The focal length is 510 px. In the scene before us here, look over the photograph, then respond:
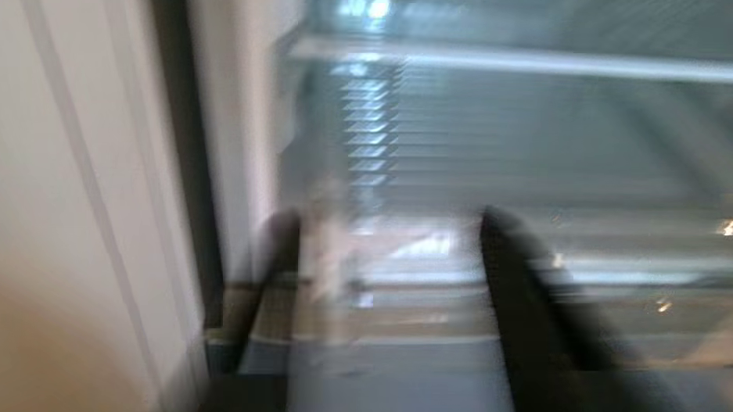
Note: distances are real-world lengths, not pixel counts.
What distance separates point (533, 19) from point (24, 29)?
1.149ft

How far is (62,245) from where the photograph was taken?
0.453 metres

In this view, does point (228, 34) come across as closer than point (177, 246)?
Yes

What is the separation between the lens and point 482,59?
390 millimetres

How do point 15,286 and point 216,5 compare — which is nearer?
point 216,5

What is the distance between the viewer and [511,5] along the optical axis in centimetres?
36.3

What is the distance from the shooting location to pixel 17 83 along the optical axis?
0.356m

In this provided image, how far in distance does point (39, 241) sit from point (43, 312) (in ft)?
0.345

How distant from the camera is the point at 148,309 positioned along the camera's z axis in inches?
20.53

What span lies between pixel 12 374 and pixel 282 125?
46.3cm

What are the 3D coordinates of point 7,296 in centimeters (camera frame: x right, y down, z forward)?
(-35.9, 9.0, 48.4)

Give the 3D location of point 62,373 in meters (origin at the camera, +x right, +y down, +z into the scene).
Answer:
(-0.361, 0.198, 0.572)

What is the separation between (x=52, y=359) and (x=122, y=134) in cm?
32.8

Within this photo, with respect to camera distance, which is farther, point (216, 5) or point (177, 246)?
point (177, 246)

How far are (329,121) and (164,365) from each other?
1.233 feet

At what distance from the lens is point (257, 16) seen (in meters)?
0.339

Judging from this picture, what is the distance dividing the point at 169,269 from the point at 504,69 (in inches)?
14.08

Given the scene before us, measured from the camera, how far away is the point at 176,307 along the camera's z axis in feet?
1.726

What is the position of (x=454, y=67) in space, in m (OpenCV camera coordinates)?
(0.066, -0.105, 0.393)

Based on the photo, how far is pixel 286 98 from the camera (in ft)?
1.276

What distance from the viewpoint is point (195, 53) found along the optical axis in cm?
35.1
